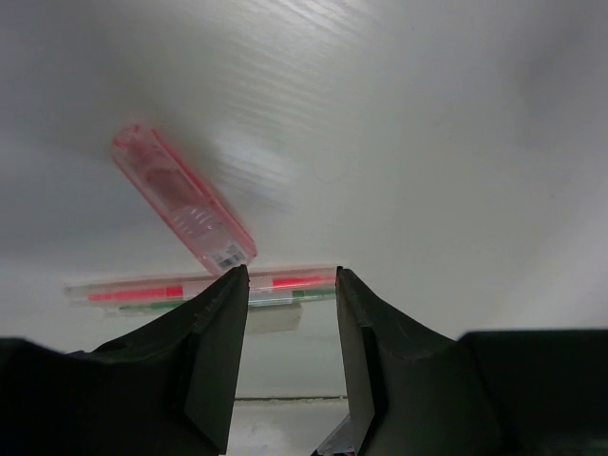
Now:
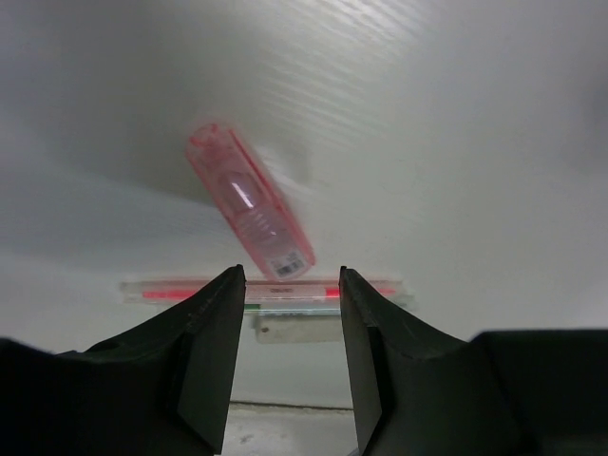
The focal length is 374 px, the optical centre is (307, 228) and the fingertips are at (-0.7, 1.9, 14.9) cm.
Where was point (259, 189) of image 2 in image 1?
[190, 185]
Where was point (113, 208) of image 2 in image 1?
[44, 211]
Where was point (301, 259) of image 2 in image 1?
[241, 251]
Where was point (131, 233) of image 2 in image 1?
[67, 236]
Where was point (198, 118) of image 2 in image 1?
[119, 119]
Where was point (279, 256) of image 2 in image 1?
[219, 250]
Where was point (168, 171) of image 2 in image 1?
[96, 173]
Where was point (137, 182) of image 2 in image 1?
[65, 185]
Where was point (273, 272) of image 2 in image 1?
[215, 265]
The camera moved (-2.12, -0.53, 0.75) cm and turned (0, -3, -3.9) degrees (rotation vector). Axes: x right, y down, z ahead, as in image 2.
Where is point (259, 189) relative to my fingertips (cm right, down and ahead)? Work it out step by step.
Same point in image 1: (190, 185)
Lens distortion: small
Corrected for the turn = (190, 185) rotated by (0, 3, 3.9) degrees = (214, 179)
Shift in x = 214 - 259 = -45 px
Pixels from centre = 214 - 307 = -93 px
Depth = (focal length · move right - pixels from centre · move ahead) / shift = (374 · (-2.12) - (-93) · 0.75) / (-45) = (-792.88 - (-69.75)) / (-45) = -723.13 / (-45) = 16.1 cm
Right of the camera = (x - centre x) · depth / focal length = (259 - 307) · 16.1 / 374 = -2.1 cm
Down from the camera = (y - centre y) · depth / focal length = (189 - 228) · 16.1 / 374 = -1.7 cm
From the fingertips = (right, down, depth) - fingertips = (-2.1, -1.7, 16.1) - (-0.7, 1.9, 14.9) = (-1.4, -3.6, 1.2) cm
Would the fingertips close on that exact spot? no
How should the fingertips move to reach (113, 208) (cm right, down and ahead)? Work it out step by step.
Same point in image 1: (44, 211)
Lens distortion: small
Corrected for the turn = (44, 211) rotated by (0, 3, 3.9) degrees = (74, 195)
Shift in x = 74 - 113 = -39 px
Pixels from centre = 74 - 307 = -233 px
Depth = (focal length · move right - pixels from centre · move ahead) / shift = (374 · (-2.12) - (-233) · 0.75) / (-39) = (-792.88 - (-174.75)) / (-39) = -618.13 / (-39) = 15.8 cm
Right of the camera = (x - centre x) · depth / focal length = (113 - 307) · 15.8 / 374 = -8.2 cm
Down from the camera = (y - centre y) · depth / focal length = (208 - 228) · 15.8 / 374 = -0.8 cm
From the fingertips = (right, down, depth) - fingertips = (-8.2, -0.8, 15.8) - (-0.7, 1.9, 14.9) = (-7.5, -2.7, 0.9) cm
Would the fingertips close on that exact spot? no
